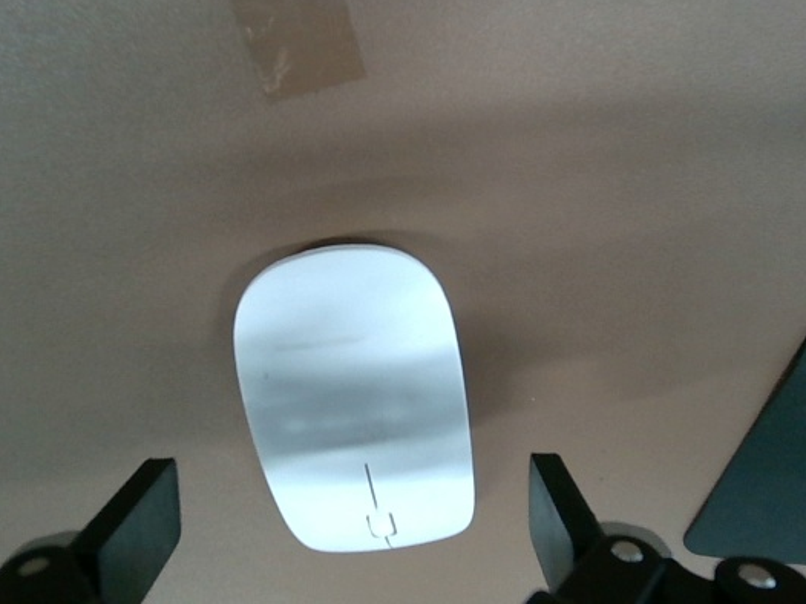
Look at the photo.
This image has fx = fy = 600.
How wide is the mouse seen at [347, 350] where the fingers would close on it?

approx. 2.3in

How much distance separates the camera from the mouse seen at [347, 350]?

approx. 6.1in

